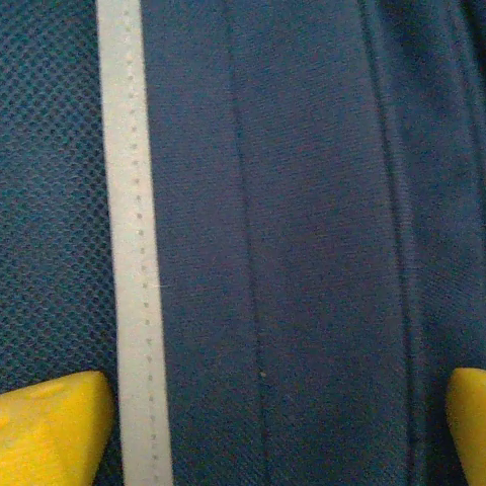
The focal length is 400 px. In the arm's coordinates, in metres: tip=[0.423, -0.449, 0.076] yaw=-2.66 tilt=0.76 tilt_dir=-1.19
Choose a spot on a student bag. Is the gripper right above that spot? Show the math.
Student bag: at (330, 203)
Spot straight below the gripper: (276, 390)
Gap right in the picture ≈ 0.013 m
Gap up in the picture ≈ 0.044 m
Picture right, in the arm's axes = (cos(yaw), sin(yaw)) = (cos(-2.66), sin(-2.66)) = (-0.886, -0.463)
Picture up, in the arm's axes = (-sin(yaw), cos(yaw)) = (0.463, -0.886)
Move = gap right × picture right + gap up × picture up = 0.013 × (-0.886, -0.463) + 0.044 × (0.463, -0.886) = (0.009, -0.045) m
New position = tip + move = (0.423, -0.449) + (0.009, -0.045) = (0.432, -0.494) m
Distance to move = √(0.009² + (-0.045)²) = 0.046 m
Lined up (within 0.02 m)? 0.046 ≥ 0.02, so no
